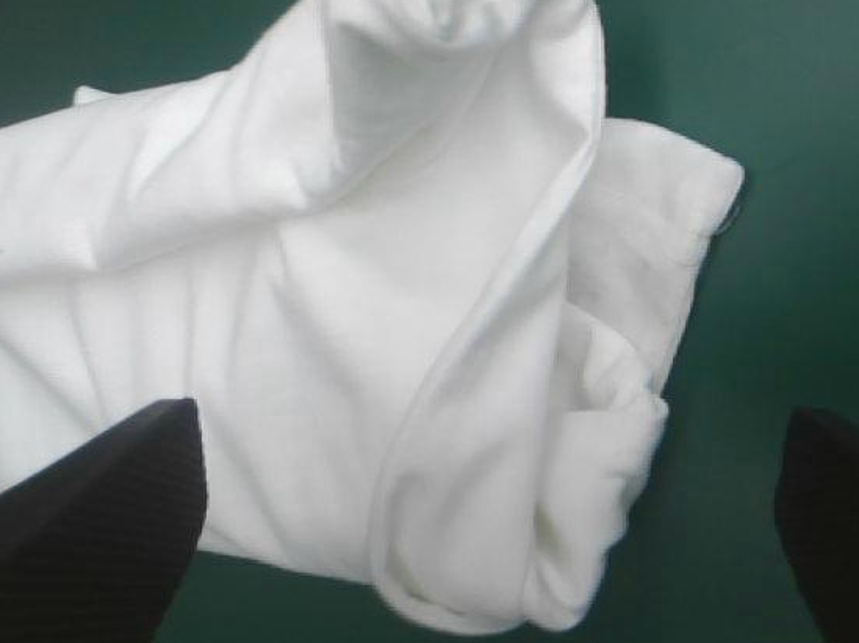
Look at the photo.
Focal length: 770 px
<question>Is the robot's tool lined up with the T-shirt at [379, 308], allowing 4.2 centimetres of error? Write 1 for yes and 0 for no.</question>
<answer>1</answer>
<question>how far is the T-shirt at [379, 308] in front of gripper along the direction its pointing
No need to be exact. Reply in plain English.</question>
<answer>Projected onto the approach axis, the distance from the fingertips to the T-shirt at [379, 308] comes to 6 centimetres.</answer>
